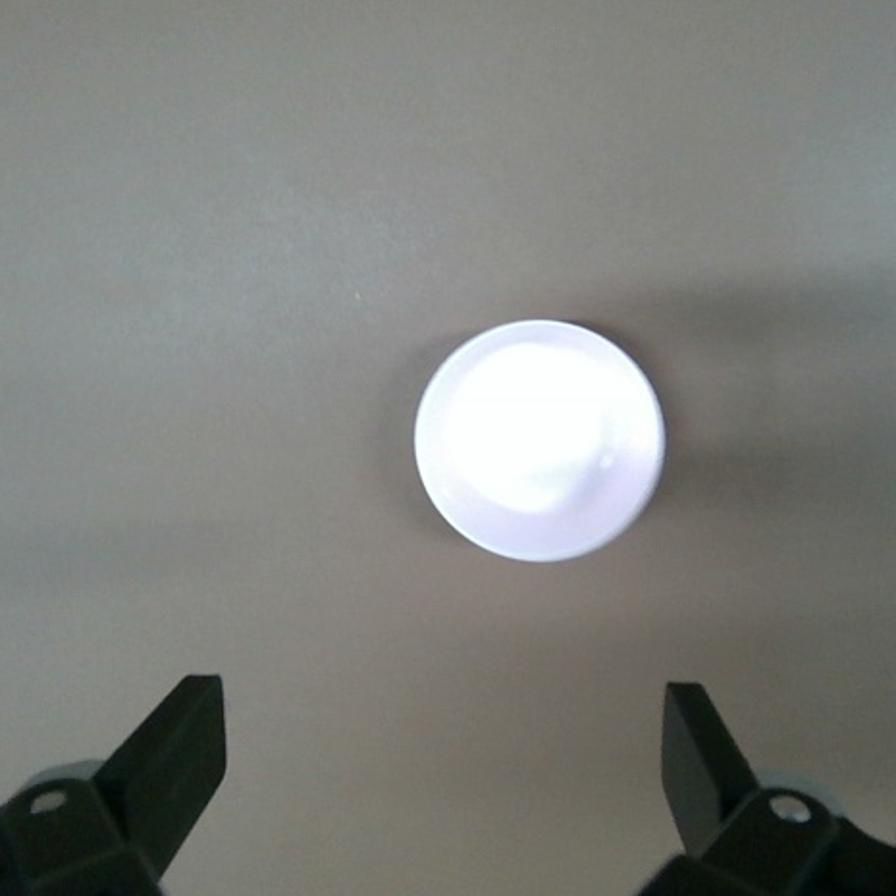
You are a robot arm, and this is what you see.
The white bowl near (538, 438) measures five inches across.
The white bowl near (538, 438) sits fifteen inches from the camera.
